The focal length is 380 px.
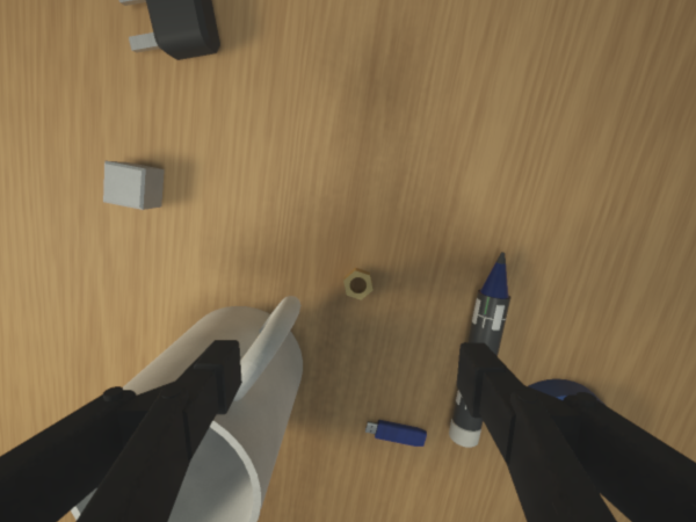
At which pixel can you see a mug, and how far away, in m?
(246, 425), 0.150 m

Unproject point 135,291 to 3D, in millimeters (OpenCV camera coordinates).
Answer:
(-135, 20, 241)

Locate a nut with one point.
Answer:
[355, 291]

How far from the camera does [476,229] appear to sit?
223mm

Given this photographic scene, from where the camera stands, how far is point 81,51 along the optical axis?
0.21 meters

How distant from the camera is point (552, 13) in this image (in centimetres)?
19.8

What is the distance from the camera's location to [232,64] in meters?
0.21

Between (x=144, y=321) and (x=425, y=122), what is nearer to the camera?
(x=425, y=122)

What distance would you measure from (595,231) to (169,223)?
0.828 ft

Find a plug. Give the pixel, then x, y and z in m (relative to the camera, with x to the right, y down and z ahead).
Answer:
(397, 433), at (0.033, 0.114, 0.248)

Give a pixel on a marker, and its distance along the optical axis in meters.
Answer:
(490, 333), 0.218 meters

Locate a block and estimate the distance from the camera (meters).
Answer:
(132, 185), 0.204 meters

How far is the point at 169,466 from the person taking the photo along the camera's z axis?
0.280 feet

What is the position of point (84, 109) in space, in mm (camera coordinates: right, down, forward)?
(-150, -86, 218)

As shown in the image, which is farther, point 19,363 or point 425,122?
point 19,363

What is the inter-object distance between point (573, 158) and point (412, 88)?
0.10m

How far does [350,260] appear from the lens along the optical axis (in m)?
0.23

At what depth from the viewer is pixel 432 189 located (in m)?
0.22

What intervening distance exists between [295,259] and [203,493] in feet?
0.43

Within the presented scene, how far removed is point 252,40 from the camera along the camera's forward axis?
207 millimetres

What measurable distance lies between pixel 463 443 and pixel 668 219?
178mm

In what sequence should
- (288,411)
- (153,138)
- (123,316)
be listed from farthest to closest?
(123,316) → (153,138) → (288,411)
